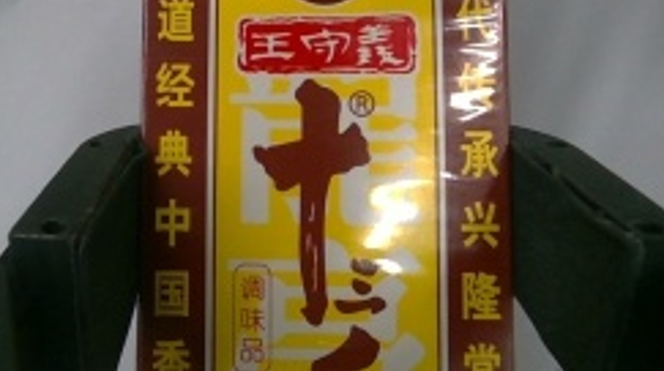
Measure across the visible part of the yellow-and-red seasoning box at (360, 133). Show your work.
Real size ≈ 5.1 cm
Opposite edges: (146, 133), (506, 133)
Apparent size = 506 - 146 = 360 px
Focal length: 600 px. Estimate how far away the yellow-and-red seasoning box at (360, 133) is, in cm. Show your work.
Depth = focal length * real size / apparent size = 600 * 5.1 / 360 = 8.5 cm
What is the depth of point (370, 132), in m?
0.08
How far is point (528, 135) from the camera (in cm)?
8.7
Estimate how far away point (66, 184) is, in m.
0.07
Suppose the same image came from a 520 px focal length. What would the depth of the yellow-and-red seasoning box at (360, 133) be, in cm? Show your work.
Depth = focal length * real size / apparent size = 520 * 5.1 / 360 = 7.4 cm
